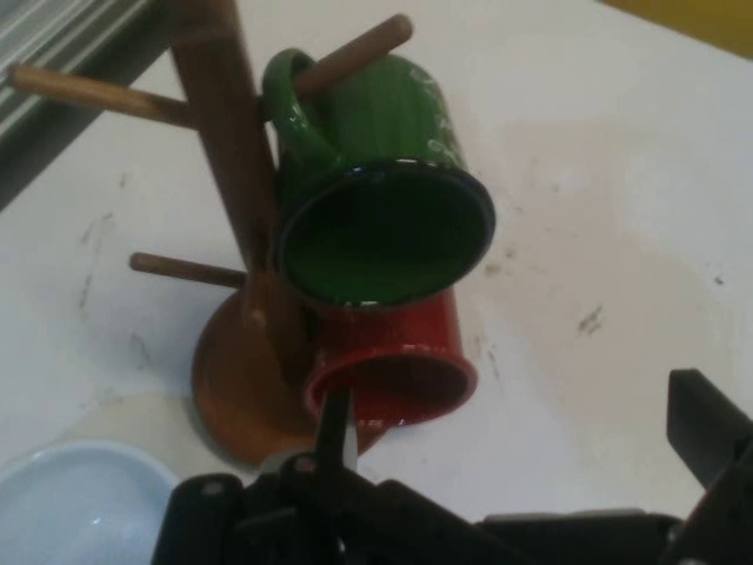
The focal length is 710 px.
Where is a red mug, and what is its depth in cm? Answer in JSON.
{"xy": [404, 365], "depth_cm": 44.7}
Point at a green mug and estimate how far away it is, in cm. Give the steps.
Pixel: (385, 223)
Opposite edges: (276, 182), (463, 169)
Apparent size = sqrt((463 - 276)^2 + (182 - 169)^2) = 187 px
Actual size ≈ 7.7 cm
Depth = focal length * actual size / apparent size = 710 * 7.7 / 187 = 29.2 cm
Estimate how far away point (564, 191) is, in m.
0.578
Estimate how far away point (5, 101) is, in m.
0.609
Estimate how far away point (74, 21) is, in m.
0.678
